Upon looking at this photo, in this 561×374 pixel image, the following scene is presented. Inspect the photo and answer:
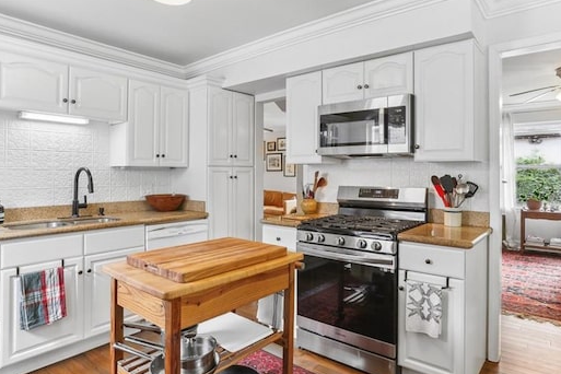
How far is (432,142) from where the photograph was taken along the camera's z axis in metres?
2.37

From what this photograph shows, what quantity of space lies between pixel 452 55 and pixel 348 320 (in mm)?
1944

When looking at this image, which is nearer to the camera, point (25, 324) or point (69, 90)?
point (25, 324)

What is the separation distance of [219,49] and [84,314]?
2590 millimetres

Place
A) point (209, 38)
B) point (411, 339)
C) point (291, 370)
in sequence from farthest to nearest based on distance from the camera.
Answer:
point (209, 38)
point (411, 339)
point (291, 370)

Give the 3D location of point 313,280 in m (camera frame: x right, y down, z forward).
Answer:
(0.25, 0.69, 2.56)

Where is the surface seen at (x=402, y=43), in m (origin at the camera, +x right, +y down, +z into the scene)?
(0.87, -1.02, 2.38)

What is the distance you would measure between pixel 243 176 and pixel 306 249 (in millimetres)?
1568

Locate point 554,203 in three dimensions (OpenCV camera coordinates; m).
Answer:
(4.69, 0.29, 5.64)

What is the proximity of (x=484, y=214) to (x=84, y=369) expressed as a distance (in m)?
3.01

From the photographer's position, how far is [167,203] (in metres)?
3.61

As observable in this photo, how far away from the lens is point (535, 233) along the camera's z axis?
5679 mm

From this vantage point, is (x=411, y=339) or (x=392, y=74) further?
(x=392, y=74)

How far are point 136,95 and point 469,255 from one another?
3.09 meters

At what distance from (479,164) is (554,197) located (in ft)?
14.9

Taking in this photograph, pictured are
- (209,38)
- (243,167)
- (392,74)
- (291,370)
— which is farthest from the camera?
(243,167)

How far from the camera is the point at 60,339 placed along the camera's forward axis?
8.32ft

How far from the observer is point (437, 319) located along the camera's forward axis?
6.45 feet

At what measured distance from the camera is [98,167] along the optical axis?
11.2ft

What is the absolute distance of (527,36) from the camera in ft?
7.40

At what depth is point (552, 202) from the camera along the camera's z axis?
18.5 ft

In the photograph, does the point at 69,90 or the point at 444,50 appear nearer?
the point at 444,50

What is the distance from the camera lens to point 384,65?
256cm
